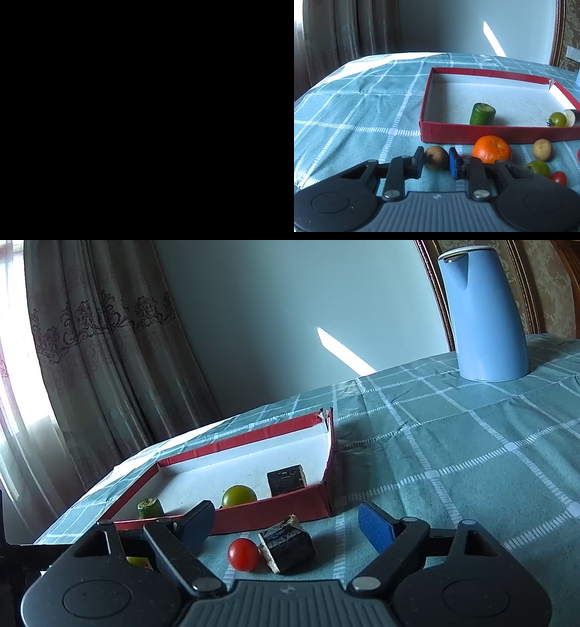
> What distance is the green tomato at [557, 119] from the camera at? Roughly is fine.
18 cm
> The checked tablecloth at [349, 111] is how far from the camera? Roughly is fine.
23 cm
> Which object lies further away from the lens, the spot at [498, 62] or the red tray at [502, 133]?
the spot at [498, 62]
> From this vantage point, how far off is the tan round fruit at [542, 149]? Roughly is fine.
14 cm
